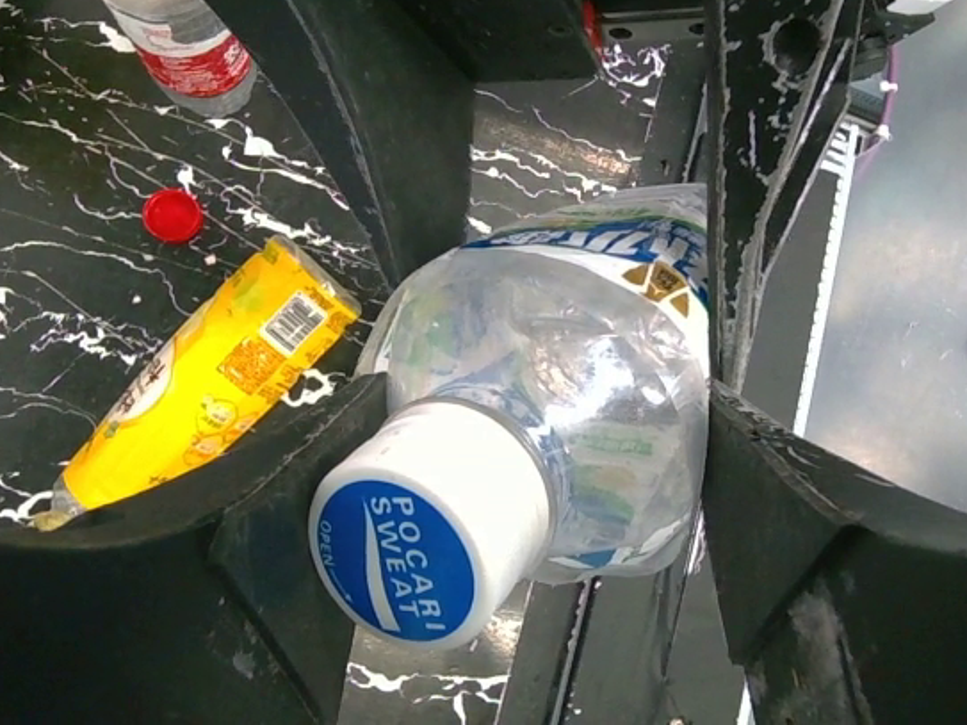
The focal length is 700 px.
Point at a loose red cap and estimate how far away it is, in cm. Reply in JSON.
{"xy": [173, 212], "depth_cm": 43.0}
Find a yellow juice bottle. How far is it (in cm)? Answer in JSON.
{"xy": [198, 378], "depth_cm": 36.9}
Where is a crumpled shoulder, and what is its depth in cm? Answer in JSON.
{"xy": [601, 353], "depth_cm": 11.5}
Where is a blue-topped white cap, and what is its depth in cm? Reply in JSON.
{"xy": [430, 521], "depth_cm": 8.9}
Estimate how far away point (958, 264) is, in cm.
57.0
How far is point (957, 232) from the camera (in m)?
0.574
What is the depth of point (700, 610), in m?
0.476
